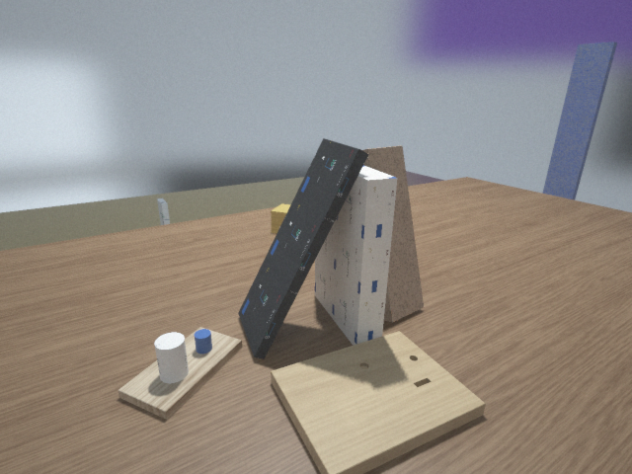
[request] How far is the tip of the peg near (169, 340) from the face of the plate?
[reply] 4 cm
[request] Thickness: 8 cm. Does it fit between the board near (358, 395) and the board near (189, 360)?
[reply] no
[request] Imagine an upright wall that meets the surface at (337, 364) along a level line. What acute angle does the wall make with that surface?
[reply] 90°
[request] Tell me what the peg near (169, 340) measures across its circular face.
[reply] 3 cm
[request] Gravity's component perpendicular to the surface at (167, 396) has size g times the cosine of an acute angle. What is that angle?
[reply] 0°
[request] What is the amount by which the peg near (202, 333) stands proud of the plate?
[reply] 2 cm
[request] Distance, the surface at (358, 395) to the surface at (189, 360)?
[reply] 18 cm
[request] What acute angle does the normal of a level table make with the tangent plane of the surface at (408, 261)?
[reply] 17°
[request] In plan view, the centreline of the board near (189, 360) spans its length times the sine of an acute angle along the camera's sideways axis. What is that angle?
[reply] 24°
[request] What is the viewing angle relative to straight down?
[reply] 69°
